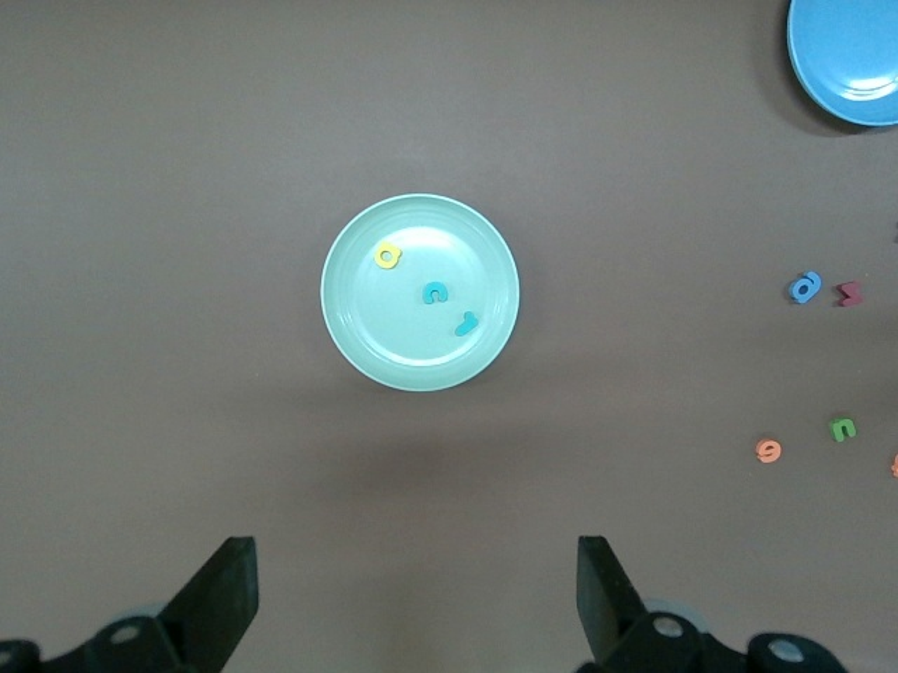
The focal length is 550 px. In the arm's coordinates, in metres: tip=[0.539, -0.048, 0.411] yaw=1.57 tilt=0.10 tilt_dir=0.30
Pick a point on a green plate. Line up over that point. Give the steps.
Green plate: at (410, 337)
Where the gripper would land: (431, 330)
Offset right in the image ≈ -0.022 m
Offset up in the image ≈ -0.006 m
Image right, in the arm's axes = (cos(yaw), sin(yaw)) = (cos(1.57), sin(1.57)) = (0.001, 1.000)
Image up, in the arm's axes = (-sin(yaw), cos(yaw)) = (-1.000, 0.001)
Move = offset right × image right + offset up × image up = -0.022 × (0.001, 1.000) + (-0.006) × (-1.000, 0.001) = (0.006, -0.022) m
Target = tip + move = (0.539, -0.048) + (0.006, -0.022) = (0.545, -0.070) m
Distance to move = √(0.006² + (-0.022)²) = 0.023 m
Lined up already (within 0.02 m)? 0.023 ≥ 0.02, so no
